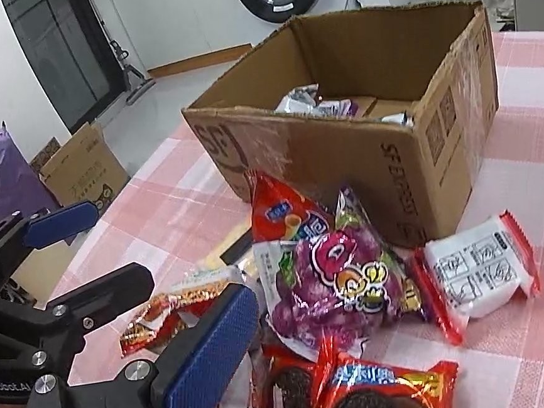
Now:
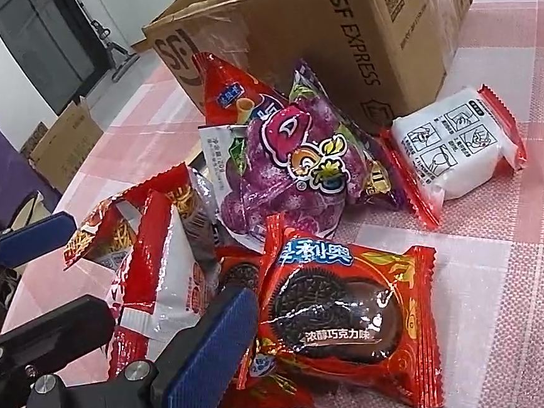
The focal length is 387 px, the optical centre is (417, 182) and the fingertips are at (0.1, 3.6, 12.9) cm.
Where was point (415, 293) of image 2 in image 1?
[442, 403]
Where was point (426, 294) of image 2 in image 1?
[449, 400]
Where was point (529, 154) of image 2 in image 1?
[541, 281]
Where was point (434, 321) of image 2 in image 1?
out of view
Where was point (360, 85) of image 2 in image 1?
[398, 210]
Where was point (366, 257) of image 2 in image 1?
[407, 377]
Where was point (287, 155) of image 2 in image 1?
[333, 275]
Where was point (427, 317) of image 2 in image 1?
out of view
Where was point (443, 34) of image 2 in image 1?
[472, 156]
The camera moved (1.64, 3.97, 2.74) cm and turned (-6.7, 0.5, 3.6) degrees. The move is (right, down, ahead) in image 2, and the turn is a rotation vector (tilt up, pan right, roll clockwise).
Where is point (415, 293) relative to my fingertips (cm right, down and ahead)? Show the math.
Same point in image 1: (442, 403)
Lens distortion: too large to triangulate
Depth by eye ≈ 13.3 cm
Right of the camera = (x - centre x) * depth / focal length = (415 - 417) * 13.3 / 387 = -0.1 cm
Down from the camera = (y - centre y) * depth / focal length = (293 - 182) * 13.3 / 387 = 3.8 cm
Offset = (right, down, depth) - fingertips = (-0.1, 3.8, 13.3) - (0.1, 3.6, 12.9) = (-0.2, 0.2, 0.4) cm
Between the fingers? yes
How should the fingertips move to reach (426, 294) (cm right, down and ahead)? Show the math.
Same point in image 1: (449, 400)
Lens distortion: too large to triangulate
Depth by eye ≈ 14.0 cm
Right of the camera ≈ 0.3 cm
Down from the camera ≈ 4.2 cm
Offset = (right, down, depth) - fingertips = (0.3, 4.2, 14.0) - (0.1, 3.6, 12.9) = (0.2, 0.6, 1.1) cm
Between the fingers? maybe
